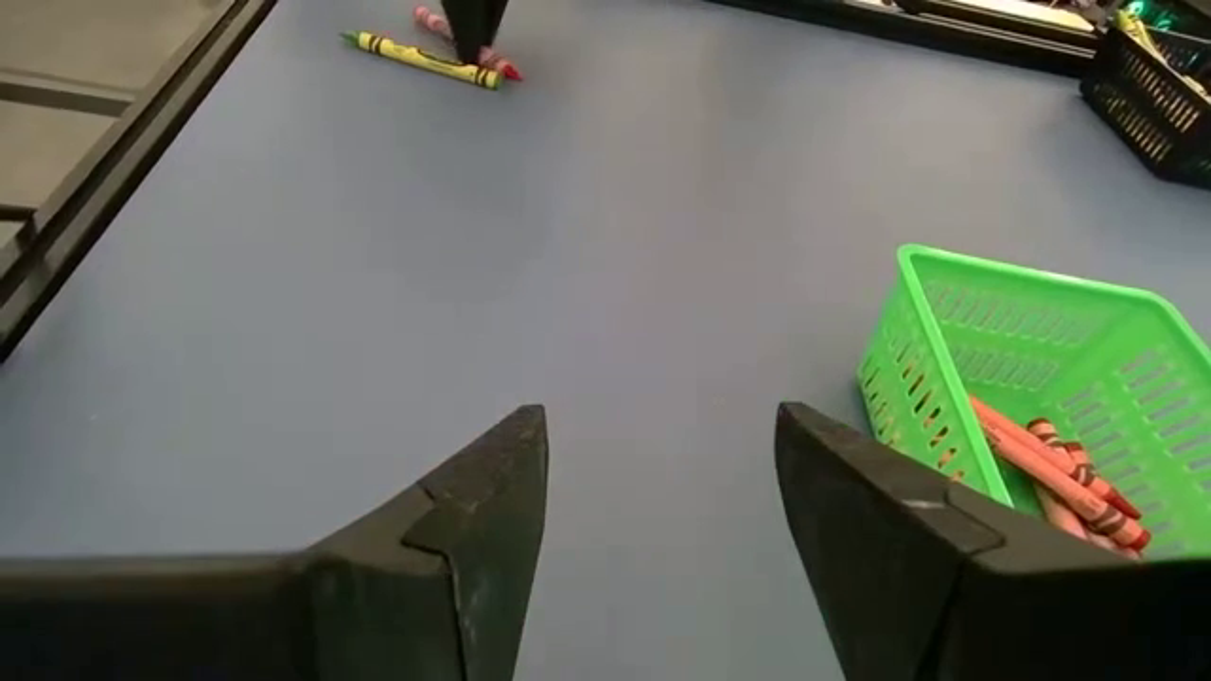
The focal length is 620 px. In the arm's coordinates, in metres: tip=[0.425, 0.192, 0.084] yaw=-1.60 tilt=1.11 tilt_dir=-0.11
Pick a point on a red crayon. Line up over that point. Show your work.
Red crayon: at (439, 27)
Spot straight below the gripper: (591, 614)
Offset right in the image ≈ -0.100 m
Offset up in the image ≈ 0.323 m
Image right, in the arm's axes = (cos(yaw), sin(yaw)) = (cos(-1.60), sin(-1.60)) = (-0.029, -1.000)
Image up, in the arm's axes = (-sin(yaw), cos(yaw)) = (1.000, -0.029)
Move = offset right · image right + offset up · image up = -0.100 · (-0.029, -1.000) + 0.323 · (1.000, -0.029) = (0.326, 0.091) m
New position = tip + move = (0.425, 0.192) + (0.326, 0.091) = (0.751, 0.283) m
Length of the move = √(0.326² + 0.091²) = 0.338 m
Lined up to begin with (within 0.02 m)? 0.338 ≥ 0.02, so no
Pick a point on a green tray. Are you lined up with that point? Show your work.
Green tray: at (1073, 350)
Spot straight below the gripper: (591, 614)
Offset right in the image ≈ 0.187 m
Offset up in the image ≈ 0.102 m
Image right, in the arm's axes = (cos(yaw), sin(yaw)) = (cos(-1.60), sin(-1.60)) = (-0.029, -1.000)
Image up, in the arm's axes = (-sin(yaw), cos(yaw)) = (1.000, -0.029)
Move = offset right · image right + offset up · image up = 0.187 · (-0.029, -1.000) + 0.102 · (1.000, -0.029) = (0.097, -0.190) m
New position = tip + move = (0.425, 0.192) + (0.097, -0.190) = (0.522, 0.002) m
Length of the move = √(0.097² + (-0.190)²) = 0.213 m
Lined up (within 0.02 m)? 0.213 ≥ 0.02, so no
